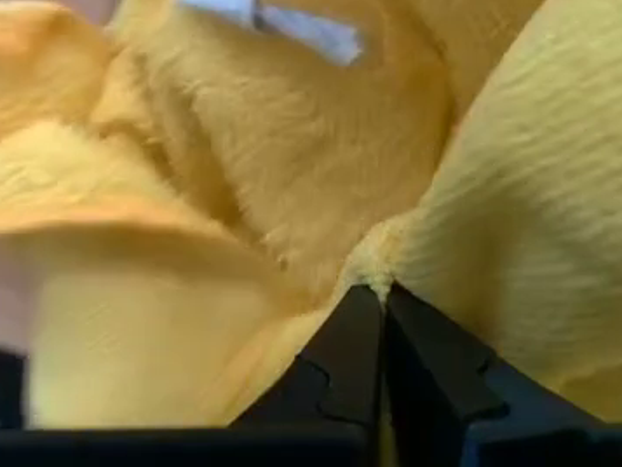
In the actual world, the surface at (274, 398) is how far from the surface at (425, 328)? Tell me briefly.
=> About 0.029 meters, straight-line.
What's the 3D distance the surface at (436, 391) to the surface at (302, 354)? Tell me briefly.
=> About 0.018 meters apart.
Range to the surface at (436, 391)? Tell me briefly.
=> Approximately 0.069 meters.
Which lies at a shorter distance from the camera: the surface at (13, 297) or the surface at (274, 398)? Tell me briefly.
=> the surface at (274, 398)
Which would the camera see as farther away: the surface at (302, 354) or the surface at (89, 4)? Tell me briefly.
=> The surface at (89, 4) lies farther out.
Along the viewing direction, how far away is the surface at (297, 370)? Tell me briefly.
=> I'd say 0.072 meters.
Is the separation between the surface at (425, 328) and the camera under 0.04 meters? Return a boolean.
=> False
